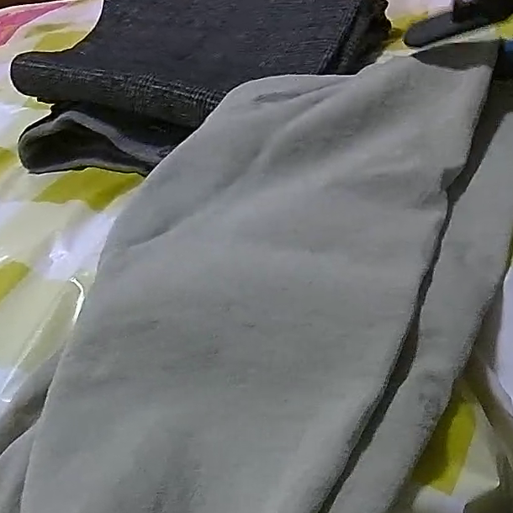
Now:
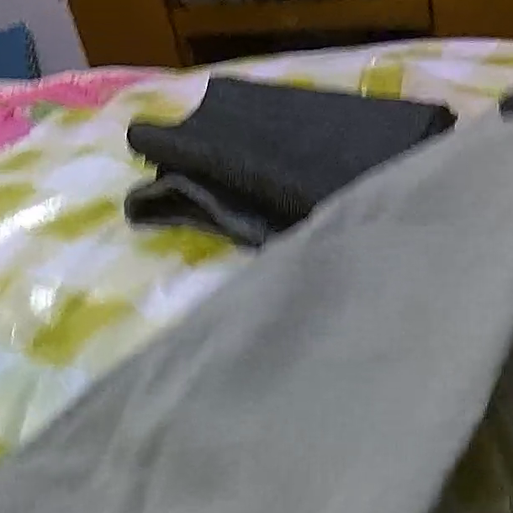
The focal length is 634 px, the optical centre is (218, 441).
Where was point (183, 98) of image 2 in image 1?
[81, 23]
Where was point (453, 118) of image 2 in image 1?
[382, 5]
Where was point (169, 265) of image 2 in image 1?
[71, 213]
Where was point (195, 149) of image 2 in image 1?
[87, 76]
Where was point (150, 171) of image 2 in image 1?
[46, 108]
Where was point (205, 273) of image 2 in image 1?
[112, 217]
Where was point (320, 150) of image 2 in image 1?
[234, 58]
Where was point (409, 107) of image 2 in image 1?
out of view
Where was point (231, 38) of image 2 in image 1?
out of view
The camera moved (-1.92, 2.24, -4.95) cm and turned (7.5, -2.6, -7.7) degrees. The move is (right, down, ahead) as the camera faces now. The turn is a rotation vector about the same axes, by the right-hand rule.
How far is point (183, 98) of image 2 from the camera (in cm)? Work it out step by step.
Match in image 1: (81, 23)
Lens distortion: too large to triangulate
Depth ≈ 67.5 cm
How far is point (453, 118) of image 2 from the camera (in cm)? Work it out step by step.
Match in image 1: (382, 5)
Lens distortion: too large to triangulate
Depth ≈ 44.2 cm
